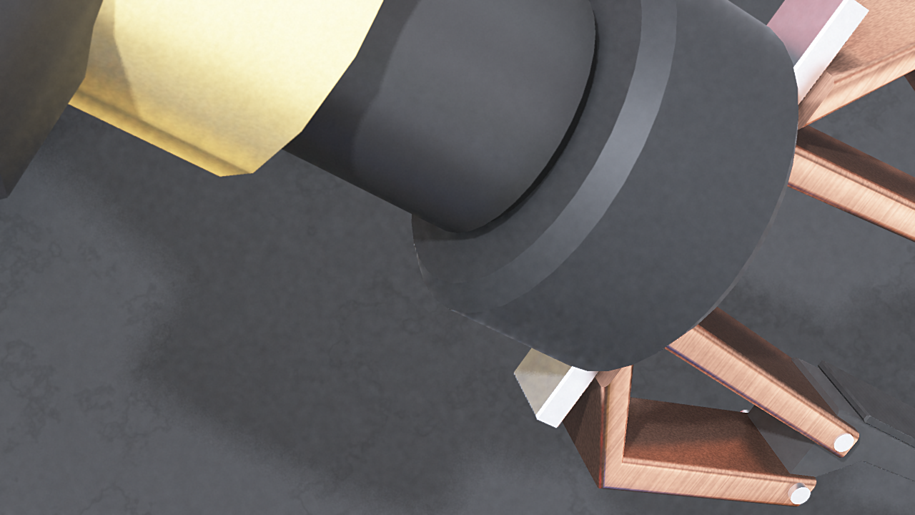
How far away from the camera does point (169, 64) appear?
0.731ft

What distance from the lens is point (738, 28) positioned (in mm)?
265

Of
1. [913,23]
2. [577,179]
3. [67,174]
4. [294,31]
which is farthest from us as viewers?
[67,174]

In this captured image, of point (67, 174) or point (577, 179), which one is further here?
point (67, 174)

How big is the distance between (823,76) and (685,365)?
0.979ft

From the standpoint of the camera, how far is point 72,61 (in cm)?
21.6

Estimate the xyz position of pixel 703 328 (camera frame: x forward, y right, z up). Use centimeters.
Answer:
(29.5, 4.8, -1.4)

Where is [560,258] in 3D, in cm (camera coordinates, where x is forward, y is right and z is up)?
(25.2, 1.7, 0.0)

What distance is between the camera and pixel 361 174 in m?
0.256

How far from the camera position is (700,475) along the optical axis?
314 mm

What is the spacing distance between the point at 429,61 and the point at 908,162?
0.402 meters

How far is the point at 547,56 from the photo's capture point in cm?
25.1

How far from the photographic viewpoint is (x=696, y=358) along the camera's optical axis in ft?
0.975

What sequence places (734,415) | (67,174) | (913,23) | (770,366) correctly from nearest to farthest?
(913,23) → (770,366) → (734,415) → (67,174)

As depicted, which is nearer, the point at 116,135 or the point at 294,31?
the point at 294,31

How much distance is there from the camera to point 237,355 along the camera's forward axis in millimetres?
571

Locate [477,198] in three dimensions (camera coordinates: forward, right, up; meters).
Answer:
(0.258, 0.003, 0.010)

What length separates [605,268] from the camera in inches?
9.99

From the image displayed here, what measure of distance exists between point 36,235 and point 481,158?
1.239ft

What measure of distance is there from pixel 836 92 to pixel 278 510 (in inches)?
12.91

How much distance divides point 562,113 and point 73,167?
387mm

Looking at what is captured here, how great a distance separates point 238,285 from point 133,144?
0.075 meters
